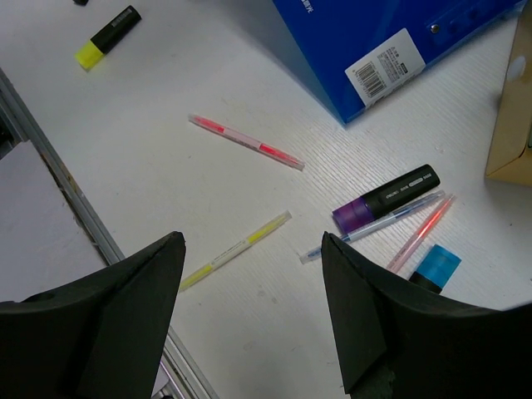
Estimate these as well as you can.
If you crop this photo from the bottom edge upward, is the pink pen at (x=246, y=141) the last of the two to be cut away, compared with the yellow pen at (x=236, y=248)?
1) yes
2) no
1
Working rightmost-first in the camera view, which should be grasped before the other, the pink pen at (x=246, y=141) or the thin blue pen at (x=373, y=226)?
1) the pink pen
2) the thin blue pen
2
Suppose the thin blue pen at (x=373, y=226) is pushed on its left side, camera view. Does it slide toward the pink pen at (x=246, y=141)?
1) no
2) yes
1
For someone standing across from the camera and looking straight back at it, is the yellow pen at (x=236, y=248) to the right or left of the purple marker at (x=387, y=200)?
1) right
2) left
1
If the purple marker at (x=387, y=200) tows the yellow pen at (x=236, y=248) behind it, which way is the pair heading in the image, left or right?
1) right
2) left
1
